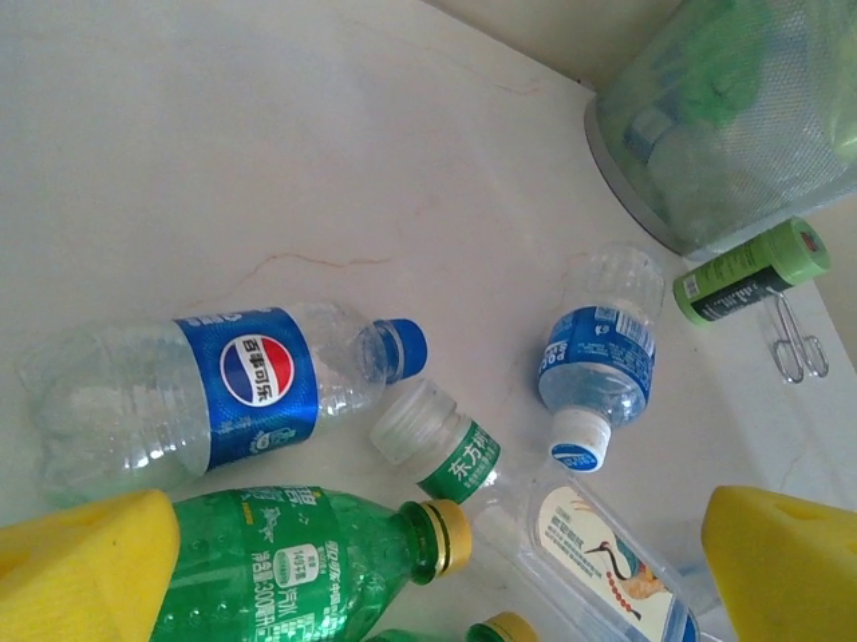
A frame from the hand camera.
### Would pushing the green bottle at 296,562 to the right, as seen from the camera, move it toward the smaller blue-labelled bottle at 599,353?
yes

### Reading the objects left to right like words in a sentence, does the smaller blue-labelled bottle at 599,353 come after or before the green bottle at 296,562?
after

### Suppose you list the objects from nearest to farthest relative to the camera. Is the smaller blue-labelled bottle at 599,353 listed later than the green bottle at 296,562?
yes

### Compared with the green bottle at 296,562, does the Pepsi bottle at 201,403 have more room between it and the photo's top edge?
no

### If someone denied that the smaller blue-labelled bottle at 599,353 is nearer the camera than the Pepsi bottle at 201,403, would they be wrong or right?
right

